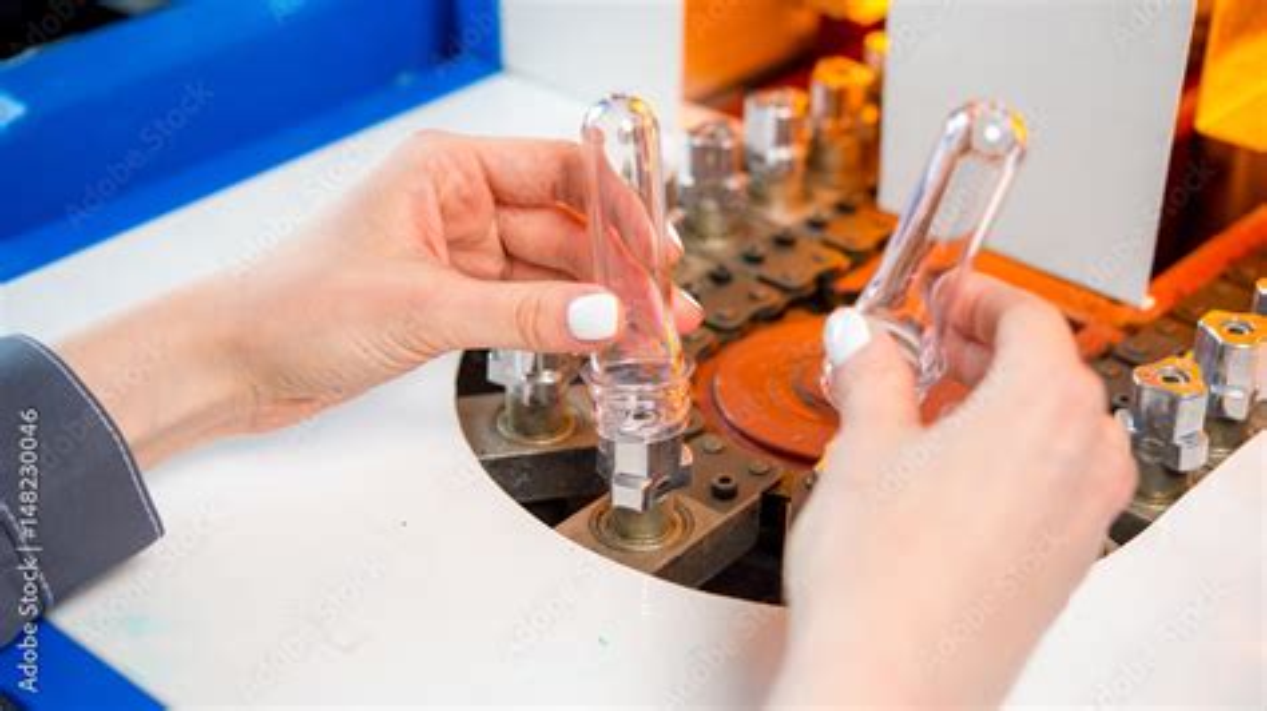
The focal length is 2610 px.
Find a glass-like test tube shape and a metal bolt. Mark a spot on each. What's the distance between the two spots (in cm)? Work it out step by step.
Glass-like test tube shape: pixel (645, 298), depth ≈ 89.8 cm
Metal bolt: pixel (1169, 415), depth ≈ 91.4 cm
Offset in the image plane ≈ 18.8 cm
Depth offset = 91.4 - 89.8 = 1.6 cm
Total distance = √(offset in the image plane² + depth offset²) = √(18.8² + 1.6²) = 18.9 cm
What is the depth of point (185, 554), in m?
0.92
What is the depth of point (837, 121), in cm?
117.4
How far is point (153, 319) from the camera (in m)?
0.95
